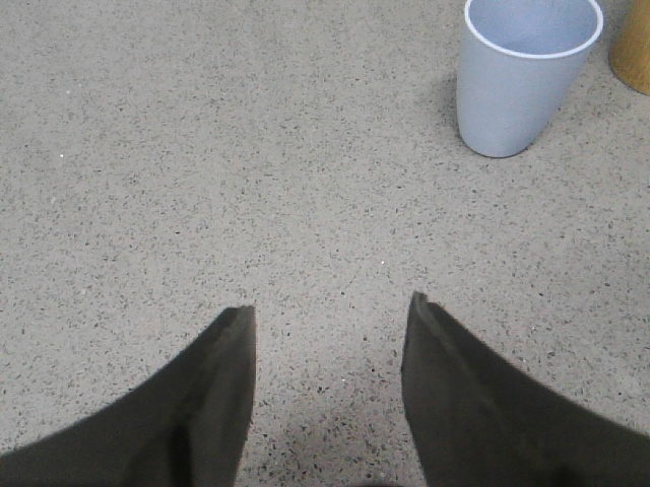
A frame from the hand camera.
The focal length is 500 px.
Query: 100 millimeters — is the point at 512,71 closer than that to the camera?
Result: No
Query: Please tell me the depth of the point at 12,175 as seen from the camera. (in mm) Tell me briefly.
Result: Approximately 400 millimeters.
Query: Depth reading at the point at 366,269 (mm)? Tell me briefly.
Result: Estimated at 333 millimeters.
